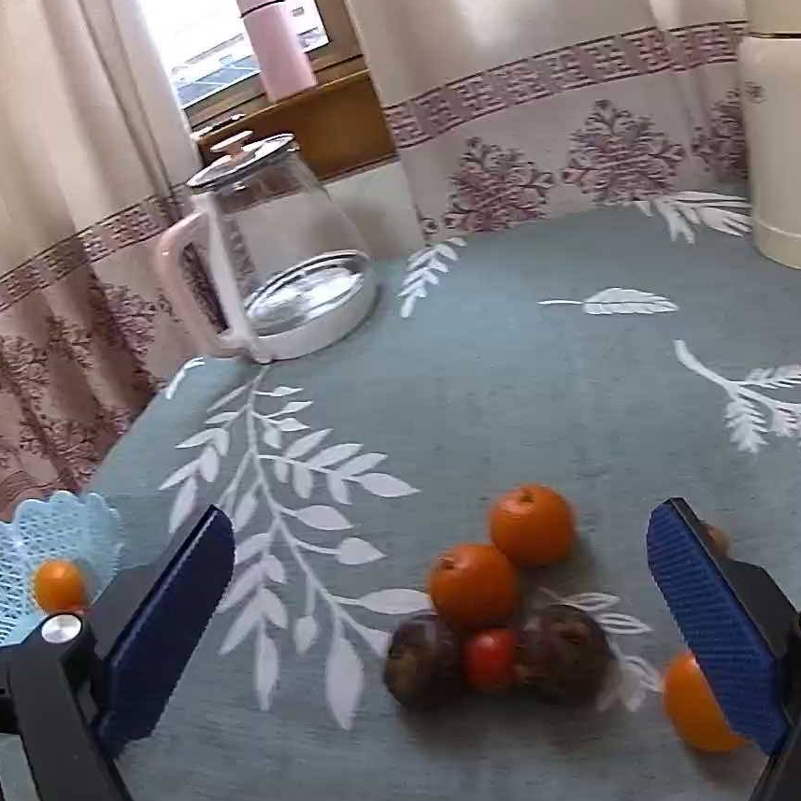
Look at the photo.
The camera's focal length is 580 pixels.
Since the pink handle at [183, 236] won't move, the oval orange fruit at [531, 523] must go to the left in the image to meet it.
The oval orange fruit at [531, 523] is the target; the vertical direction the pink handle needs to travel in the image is down.
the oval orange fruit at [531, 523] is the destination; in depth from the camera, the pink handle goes closer
